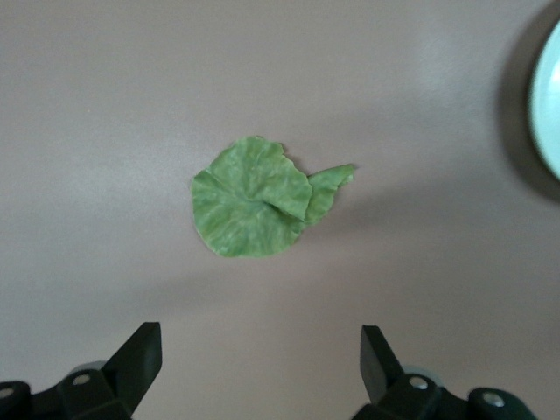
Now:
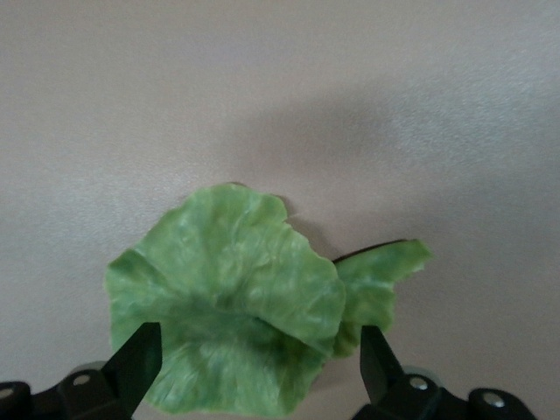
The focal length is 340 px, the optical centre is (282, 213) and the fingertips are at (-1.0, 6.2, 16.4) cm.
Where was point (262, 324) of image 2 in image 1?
[270, 206]
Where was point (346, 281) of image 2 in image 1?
[312, 185]
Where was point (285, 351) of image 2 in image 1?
[282, 221]
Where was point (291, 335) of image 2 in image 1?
[284, 210]
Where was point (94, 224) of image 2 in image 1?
[185, 157]
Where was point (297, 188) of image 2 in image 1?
[288, 139]
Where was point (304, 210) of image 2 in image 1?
[292, 150]
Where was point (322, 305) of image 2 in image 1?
[299, 196]
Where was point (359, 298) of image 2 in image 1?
[318, 192]
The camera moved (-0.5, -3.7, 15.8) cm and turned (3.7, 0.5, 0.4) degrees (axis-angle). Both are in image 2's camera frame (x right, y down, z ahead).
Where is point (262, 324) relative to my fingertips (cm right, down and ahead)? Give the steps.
Same point in image 1: (270, 206)
Lens distortion: small
Without the rotation = (270, 206) rotated by (-3.7, -0.5, -0.4) degrees = (267, 228)
Parallax in y = 228 - 324 = -96 px
Pixels from centre = 228 - 213 = 15 px
Depth = (focal length × move down - pixels from centre × move ahead) / parallax = (340 × (-3.7) - 15 × 15.8) / (-96) = (-1258 - 237) / (-96) = -1495 / (-96) = 15.6 cm
Right of the camera = (x - centre x) × depth / focal length = (262 - 282) × 15.6 / 340 = -0.9 cm
Down from the camera = (y - centre y) × depth / focal length = (324 - 213) × 15.6 / 340 = 5.1 cm
Offset = (right, down, depth) - fingertips = (-0.9, 5.1, 15.6) - (-1.0, 6.2, 16.4) = (0.1, -1.1, -0.8) cm
Would the fingertips close on that exact spot? maybe
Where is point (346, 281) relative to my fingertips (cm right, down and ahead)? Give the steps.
Same point in image 1: (312, 185)
Lens distortion: small
Without the rotation = (312, 185) rotated by (-3.7, -0.5, -0.4) degrees = (309, 207)
Parallax in y = 207 - 281 = -74 px
Pixels from centre = 207 - 213 = -6 px
Depth = (focal length × move down - pixels from centre × move ahead) / parallax = (340 × (-3.7) - (-6) × 15.8) / (-74) = (-1258 - (-94.8)) / (-74) = -1163.2 / (-74) = 15.7 cm
Right of the camera = (x - centre x) × depth / focal length = (346 - 282) × 15.7 / 340 = 3.0 cm
Down from the camera = (y - centre y) × depth / focal length = (281 - 213) × 15.7 / 340 = 3.1 cm
Offset = (right, down, depth) - fingertips = (3.0, 3.1, 15.7) - (-1.0, 6.2, 16.4) = (4.0, -3.1, -0.7) cm
Would the fingertips close on that exact spot? no
